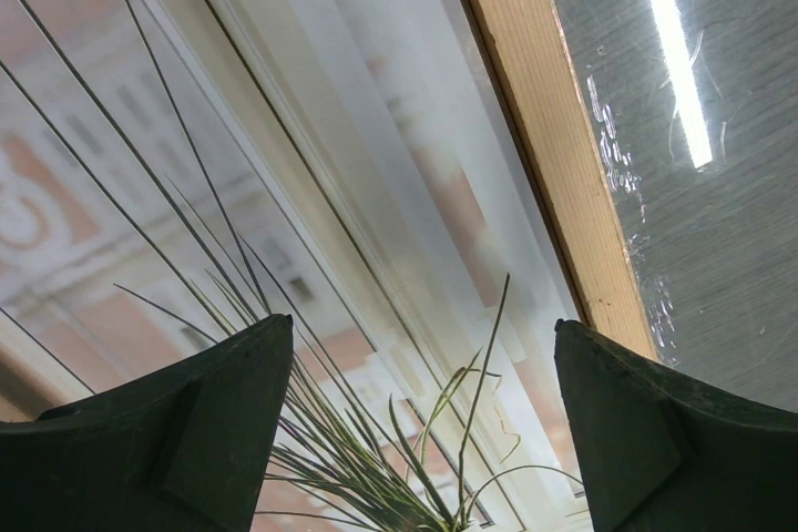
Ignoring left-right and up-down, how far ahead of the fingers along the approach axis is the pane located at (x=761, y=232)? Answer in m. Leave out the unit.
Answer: 0.031
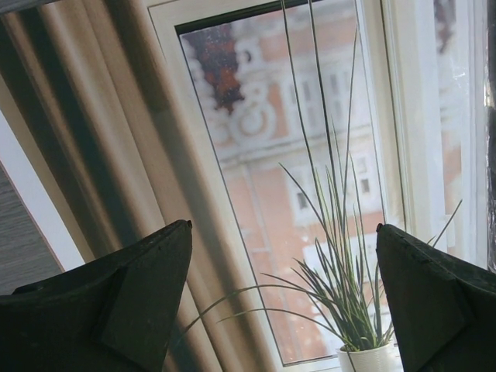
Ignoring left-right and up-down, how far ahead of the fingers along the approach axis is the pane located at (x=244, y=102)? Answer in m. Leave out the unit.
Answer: 0.083
